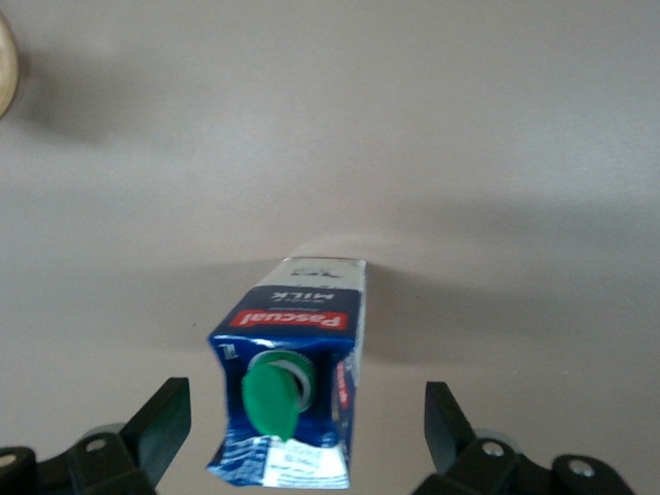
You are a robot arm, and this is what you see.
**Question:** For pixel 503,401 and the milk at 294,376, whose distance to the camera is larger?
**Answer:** pixel 503,401

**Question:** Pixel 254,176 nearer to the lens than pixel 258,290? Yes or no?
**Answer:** no

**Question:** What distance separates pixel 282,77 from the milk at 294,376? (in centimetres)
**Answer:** 26.5

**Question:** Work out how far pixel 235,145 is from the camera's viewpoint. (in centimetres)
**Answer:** 35.6

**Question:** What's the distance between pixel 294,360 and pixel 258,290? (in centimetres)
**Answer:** 8.5

